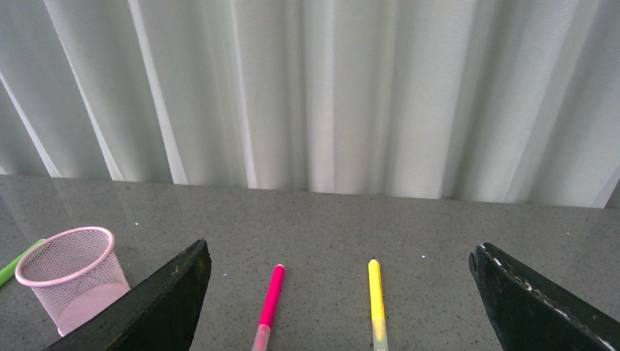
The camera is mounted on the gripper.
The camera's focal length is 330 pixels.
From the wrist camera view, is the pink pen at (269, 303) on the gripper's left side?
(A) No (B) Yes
B
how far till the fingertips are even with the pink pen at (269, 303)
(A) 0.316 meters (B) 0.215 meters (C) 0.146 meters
B
